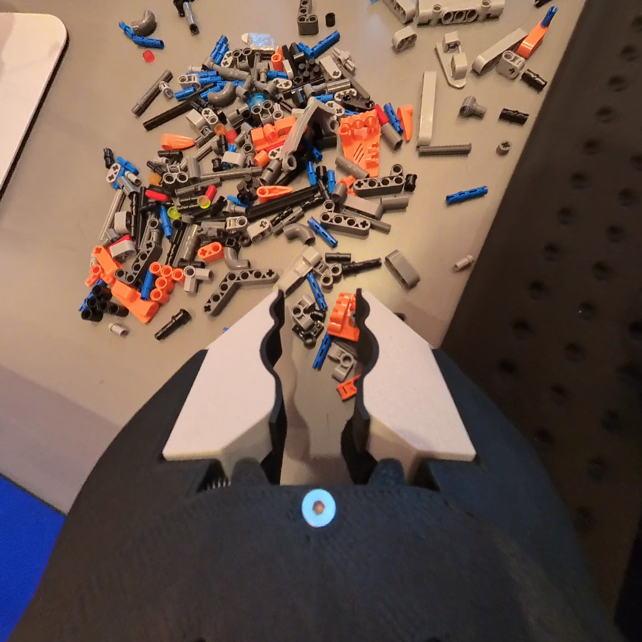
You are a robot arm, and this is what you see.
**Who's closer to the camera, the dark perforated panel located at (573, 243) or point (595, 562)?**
point (595, 562)

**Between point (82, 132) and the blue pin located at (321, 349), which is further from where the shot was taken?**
point (82, 132)

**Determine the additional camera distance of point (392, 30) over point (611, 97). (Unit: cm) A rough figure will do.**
5

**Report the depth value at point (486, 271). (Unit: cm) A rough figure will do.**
14

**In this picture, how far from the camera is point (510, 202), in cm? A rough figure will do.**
15

